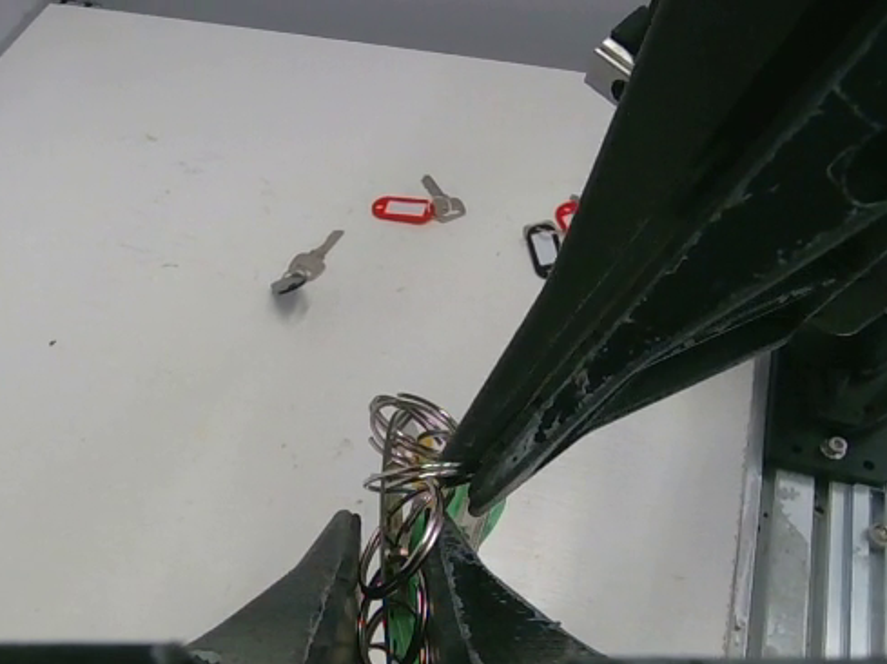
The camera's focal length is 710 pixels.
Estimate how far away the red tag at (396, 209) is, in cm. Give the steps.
True size ≈ 4.6 cm
Opposite edges: (372, 207), (432, 212)
Size in pixels = √((432 - 372)² + (212 - 207)²) = 60 px
Distance from the camera = focal length × true size / size in pixels = 710 × 4.6 / 60 = 54.4 cm
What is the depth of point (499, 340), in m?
0.476
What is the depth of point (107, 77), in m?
0.648
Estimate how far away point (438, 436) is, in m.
0.146
